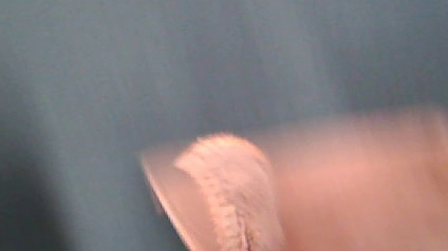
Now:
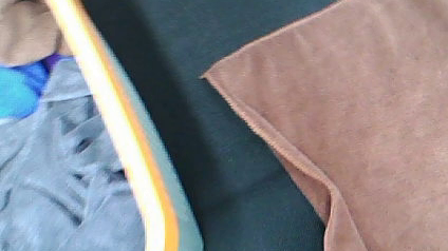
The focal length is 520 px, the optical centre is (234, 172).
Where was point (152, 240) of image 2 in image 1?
out of view
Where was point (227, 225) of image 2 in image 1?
out of view
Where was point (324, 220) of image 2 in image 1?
out of view
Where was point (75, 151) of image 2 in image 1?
out of view
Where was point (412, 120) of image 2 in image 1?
out of view
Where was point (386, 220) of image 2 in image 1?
out of view
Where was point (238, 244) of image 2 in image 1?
out of view
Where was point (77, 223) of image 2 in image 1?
out of view
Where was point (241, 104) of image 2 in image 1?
out of view
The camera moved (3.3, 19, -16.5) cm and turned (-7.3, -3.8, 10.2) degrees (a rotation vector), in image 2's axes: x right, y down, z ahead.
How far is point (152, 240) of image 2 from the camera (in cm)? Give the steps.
In image 1: out of view, so can't triangulate
Depth: about 27.1 cm
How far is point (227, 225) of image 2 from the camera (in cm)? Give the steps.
In image 1: out of view, so can't triangulate
Depth: about 45.9 cm
